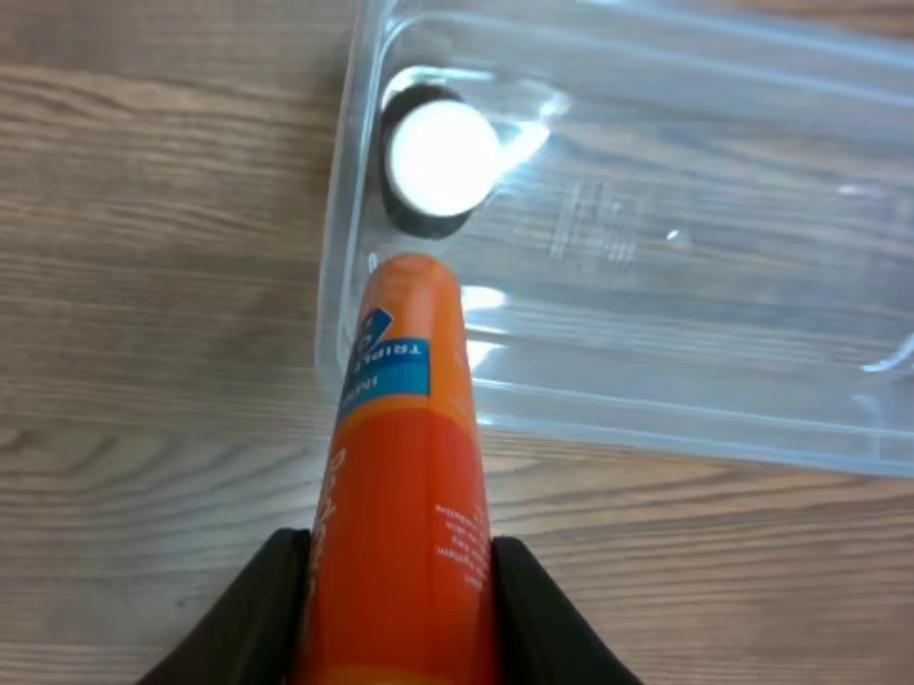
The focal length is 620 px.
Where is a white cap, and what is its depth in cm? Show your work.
Position in the image: (440, 162)
Opposite edges: (442, 101), (442, 215)
Apparent size = 215 - 101 = 114 px
Real size ≈ 2.9 cm
Depth = focal length · real size / apparent size = 620 · 2.9 / 114 = 15.8 cm
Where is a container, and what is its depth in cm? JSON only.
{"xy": [716, 257], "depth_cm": 29.5}
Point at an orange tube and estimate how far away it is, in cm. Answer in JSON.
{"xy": [398, 615], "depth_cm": 6.9}
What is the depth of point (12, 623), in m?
0.32
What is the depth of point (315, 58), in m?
0.26
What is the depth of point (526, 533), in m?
0.33
